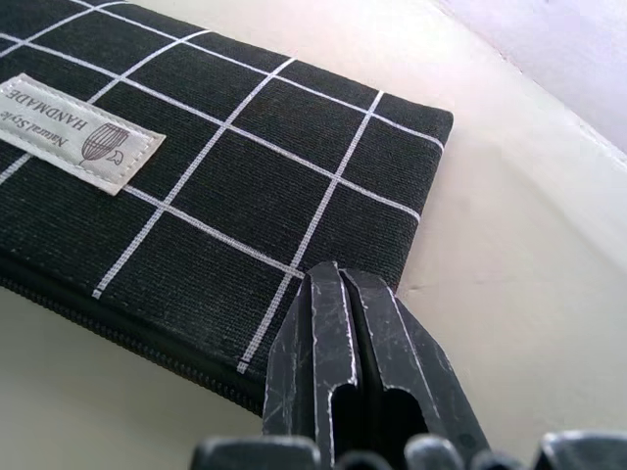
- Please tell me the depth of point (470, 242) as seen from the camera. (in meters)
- About 0.139 meters.
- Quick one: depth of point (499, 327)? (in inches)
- It's about 4.8 inches away.
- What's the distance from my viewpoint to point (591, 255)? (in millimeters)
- Its depth is about 142 millimeters.
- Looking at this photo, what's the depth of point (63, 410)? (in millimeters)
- About 95 millimeters.
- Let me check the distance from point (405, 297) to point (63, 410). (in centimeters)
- I get 10.0 centimeters.
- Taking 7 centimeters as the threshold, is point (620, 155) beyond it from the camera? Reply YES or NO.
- YES
